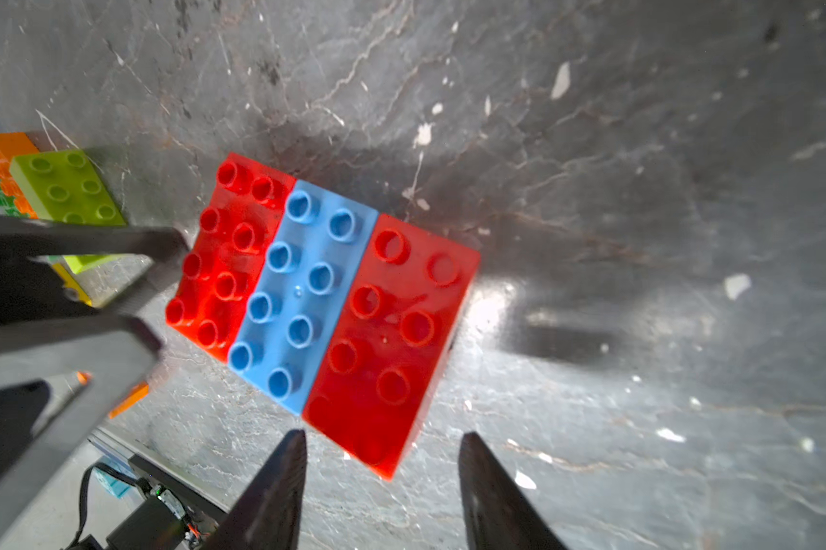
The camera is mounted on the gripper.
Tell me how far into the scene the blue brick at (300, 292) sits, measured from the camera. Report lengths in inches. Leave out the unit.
3.9

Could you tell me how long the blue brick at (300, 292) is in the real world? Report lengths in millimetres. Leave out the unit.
61

